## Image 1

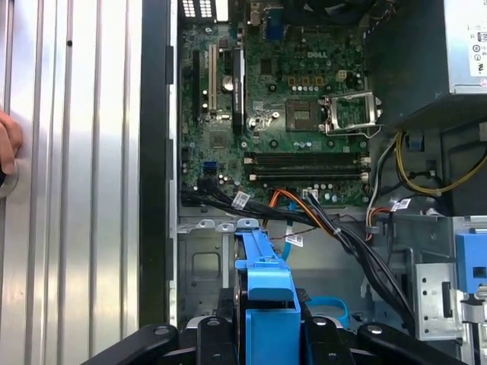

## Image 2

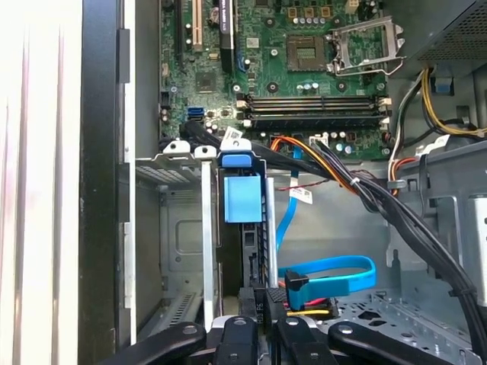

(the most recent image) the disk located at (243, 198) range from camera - 6.8 inches
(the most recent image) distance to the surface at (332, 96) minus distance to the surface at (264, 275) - 5.6 inches
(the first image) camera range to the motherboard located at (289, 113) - 15.5 inches
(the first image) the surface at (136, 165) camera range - 15.7 inches
